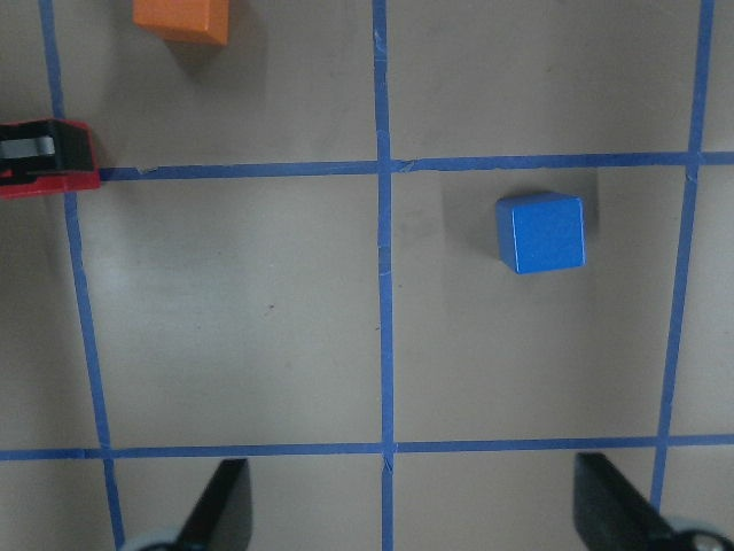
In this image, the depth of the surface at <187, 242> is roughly 42.4 cm.
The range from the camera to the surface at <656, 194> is 41.4 cm.
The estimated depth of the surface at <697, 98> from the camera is 39.8 cm.
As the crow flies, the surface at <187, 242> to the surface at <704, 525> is 51.8 cm.
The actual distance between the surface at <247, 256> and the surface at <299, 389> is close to 12.1 cm.
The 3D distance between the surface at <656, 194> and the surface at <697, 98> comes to 7.6 cm.
